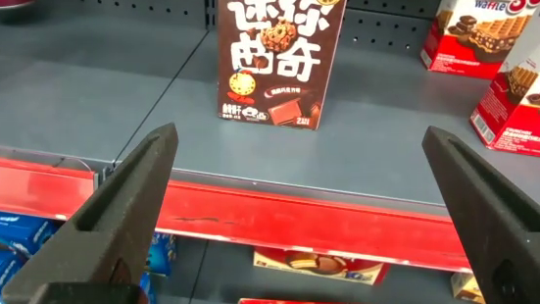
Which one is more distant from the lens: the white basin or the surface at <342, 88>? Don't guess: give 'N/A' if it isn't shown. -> N/A
